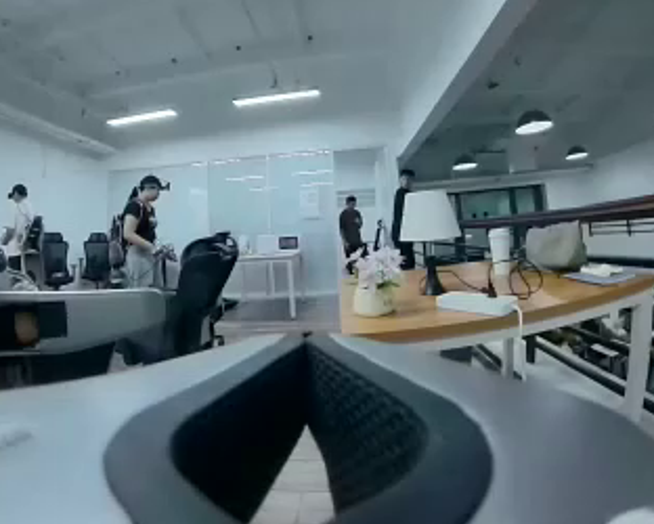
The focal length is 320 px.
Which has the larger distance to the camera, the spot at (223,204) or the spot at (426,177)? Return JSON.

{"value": "spot at (426,177)"}

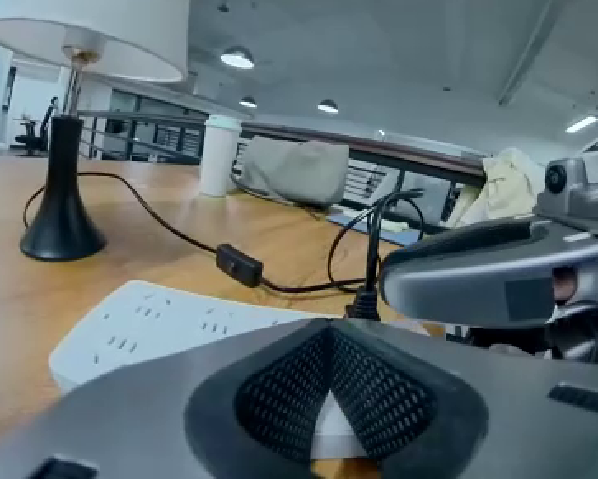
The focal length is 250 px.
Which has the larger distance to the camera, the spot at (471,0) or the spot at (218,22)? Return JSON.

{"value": "spot at (218,22)"}

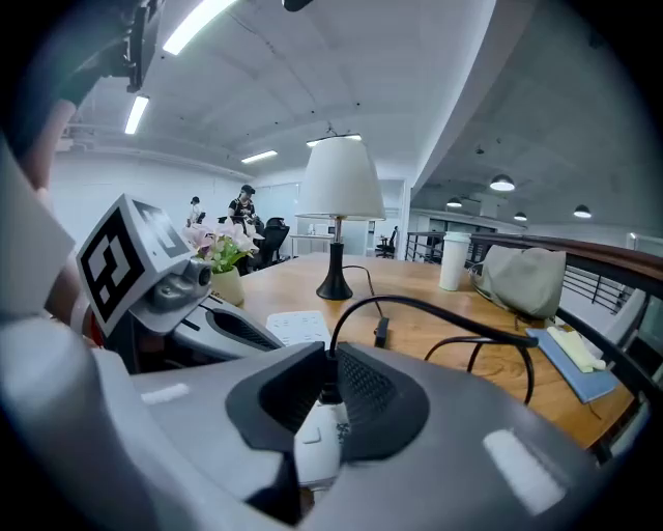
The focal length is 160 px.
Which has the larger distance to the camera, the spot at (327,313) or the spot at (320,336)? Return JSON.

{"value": "spot at (327,313)"}

